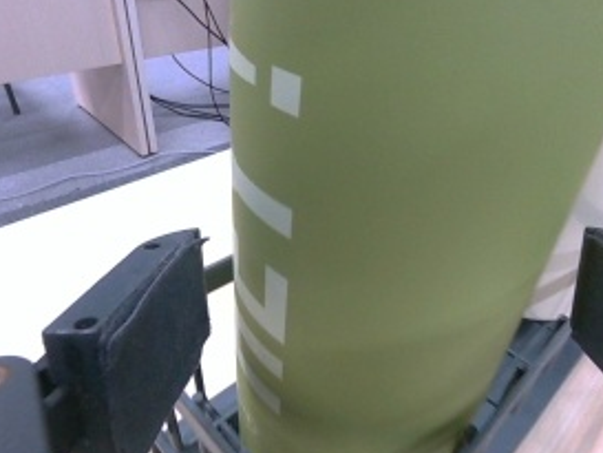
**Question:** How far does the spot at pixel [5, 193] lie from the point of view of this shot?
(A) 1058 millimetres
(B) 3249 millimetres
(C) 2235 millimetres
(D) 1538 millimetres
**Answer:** D

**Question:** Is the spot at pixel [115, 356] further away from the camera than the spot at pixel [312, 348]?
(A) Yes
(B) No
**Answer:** B

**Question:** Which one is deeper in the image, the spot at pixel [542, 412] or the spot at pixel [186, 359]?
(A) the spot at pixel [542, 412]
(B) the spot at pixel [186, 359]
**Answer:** A

